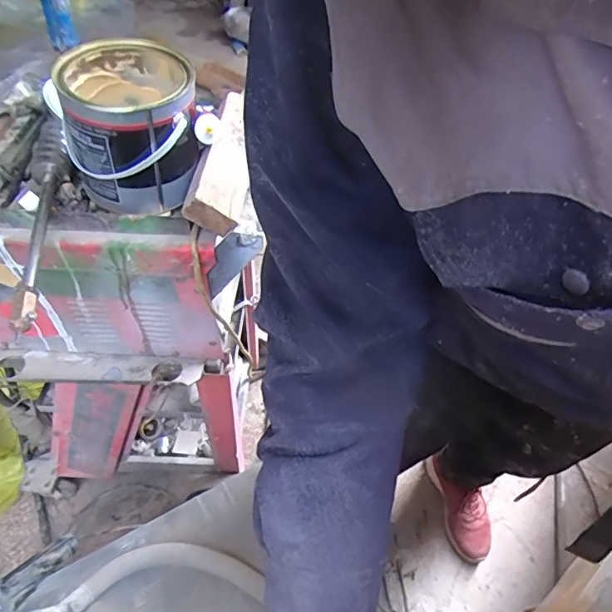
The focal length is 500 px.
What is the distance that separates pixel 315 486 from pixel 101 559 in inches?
27.03

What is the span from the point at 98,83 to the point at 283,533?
0.585 meters

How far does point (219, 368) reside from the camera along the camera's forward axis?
85.9 cm

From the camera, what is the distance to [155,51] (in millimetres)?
595

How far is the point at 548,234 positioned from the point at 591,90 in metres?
0.079

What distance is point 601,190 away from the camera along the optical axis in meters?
0.195

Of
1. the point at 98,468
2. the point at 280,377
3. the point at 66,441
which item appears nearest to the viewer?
the point at 280,377

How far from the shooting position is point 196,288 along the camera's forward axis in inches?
28.16

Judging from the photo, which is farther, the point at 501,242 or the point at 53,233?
the point at 53,233

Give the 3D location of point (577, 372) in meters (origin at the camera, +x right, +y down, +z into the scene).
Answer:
(0.179, 0.044, 0.329)

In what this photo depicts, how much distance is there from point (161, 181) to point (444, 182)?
48.1 centimetres

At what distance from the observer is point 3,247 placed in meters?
0.678

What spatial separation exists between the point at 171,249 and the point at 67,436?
0.597m

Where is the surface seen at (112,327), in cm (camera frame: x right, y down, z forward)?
(-31.1, 3.4, 80.2)

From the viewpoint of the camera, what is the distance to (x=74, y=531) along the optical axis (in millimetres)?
1221

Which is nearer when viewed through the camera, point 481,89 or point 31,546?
point 481,89

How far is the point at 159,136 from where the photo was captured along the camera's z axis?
582 millimetres

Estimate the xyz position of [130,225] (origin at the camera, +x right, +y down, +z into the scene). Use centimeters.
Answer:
(-23.1, -10.5, 65.5)

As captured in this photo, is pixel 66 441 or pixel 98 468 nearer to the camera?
pixel 66 441

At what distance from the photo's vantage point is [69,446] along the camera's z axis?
1054 mm

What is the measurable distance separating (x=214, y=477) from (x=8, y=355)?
51.8 cm

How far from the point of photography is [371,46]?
190mm

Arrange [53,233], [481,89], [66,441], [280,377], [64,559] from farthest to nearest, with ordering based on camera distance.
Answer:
[66,441] → [64,559] → [53,233] → [280,377] → [481,89]
